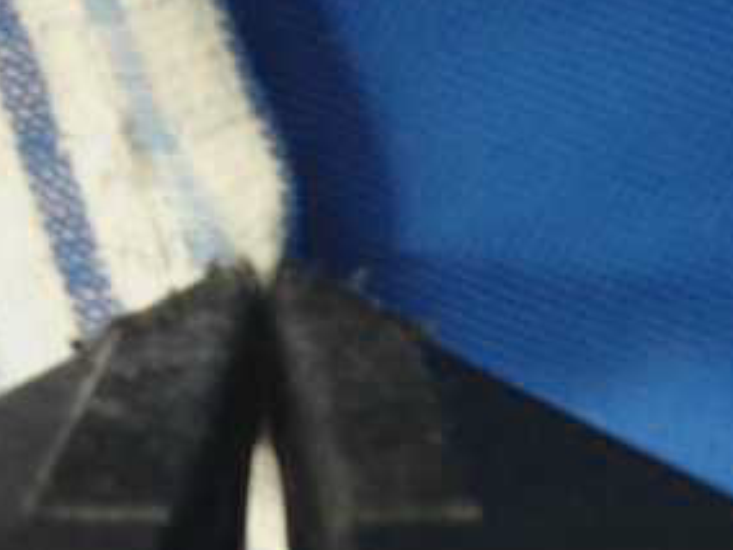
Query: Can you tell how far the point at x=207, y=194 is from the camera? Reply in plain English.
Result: 16.7 centimetres or so.
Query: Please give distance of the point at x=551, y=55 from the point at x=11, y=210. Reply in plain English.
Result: About 5.6 centimetres apart.
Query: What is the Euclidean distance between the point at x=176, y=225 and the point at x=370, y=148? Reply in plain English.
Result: Roughly 2.1 centimetres.
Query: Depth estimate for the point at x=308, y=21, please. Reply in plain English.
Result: Around 16.3 centimetres.
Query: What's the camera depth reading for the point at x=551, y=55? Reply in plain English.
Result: I'd estimate 16.3 centimetres.
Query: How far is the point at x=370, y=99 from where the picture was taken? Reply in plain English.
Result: It's about 16.4 centimetres away.
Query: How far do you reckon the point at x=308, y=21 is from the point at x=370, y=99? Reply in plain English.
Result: Estimated: 1.0 centimetres.
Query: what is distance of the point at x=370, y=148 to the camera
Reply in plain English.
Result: 16.5 centimetres.
